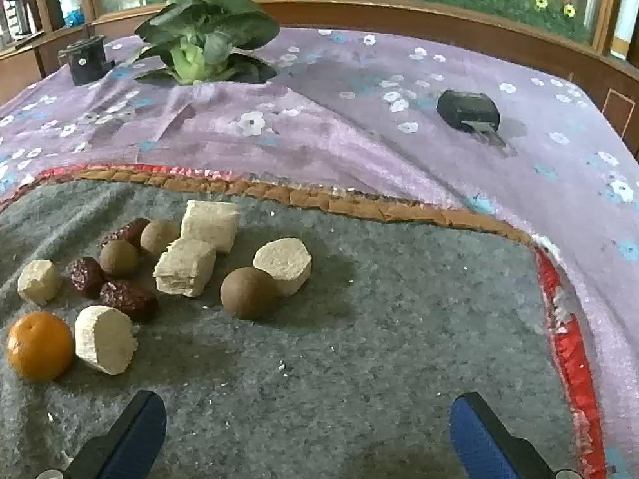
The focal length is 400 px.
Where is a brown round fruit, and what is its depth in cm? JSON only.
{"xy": [248, 290], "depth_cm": 17.0}
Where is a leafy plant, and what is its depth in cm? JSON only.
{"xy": [198, 34], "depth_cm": 33.9}
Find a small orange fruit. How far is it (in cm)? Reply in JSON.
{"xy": [40, 345], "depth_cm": 14.7}
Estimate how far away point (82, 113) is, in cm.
37.7
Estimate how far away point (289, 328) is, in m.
0.180
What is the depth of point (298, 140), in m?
0.288
